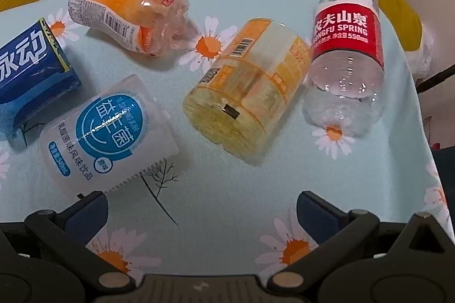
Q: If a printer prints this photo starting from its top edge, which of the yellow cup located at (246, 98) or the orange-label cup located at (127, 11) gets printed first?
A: the orange-label cup
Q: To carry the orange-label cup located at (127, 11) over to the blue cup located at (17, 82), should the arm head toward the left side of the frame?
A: yes
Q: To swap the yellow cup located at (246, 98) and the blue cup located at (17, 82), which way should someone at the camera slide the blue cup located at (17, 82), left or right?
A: right
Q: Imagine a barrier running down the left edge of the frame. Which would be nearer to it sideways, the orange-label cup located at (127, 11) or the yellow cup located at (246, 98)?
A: the orange-label cup
